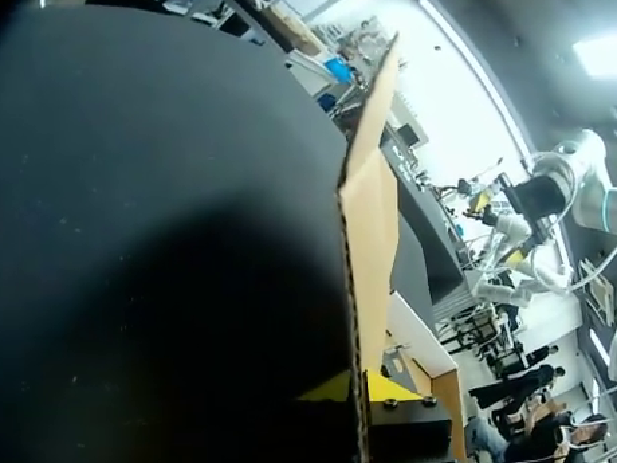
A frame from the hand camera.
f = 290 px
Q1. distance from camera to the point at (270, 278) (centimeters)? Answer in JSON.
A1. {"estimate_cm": 20.2}

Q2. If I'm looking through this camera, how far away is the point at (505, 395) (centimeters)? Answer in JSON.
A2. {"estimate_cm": 218.3}

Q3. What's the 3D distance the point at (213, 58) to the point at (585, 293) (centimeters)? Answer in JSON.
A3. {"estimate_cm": 583.3}

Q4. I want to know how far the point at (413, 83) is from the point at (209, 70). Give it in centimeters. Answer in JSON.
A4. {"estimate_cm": 456.6}

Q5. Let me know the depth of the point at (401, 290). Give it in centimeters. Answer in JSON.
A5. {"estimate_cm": 39.3}

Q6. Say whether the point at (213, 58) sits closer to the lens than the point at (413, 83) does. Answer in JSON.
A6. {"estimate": true}

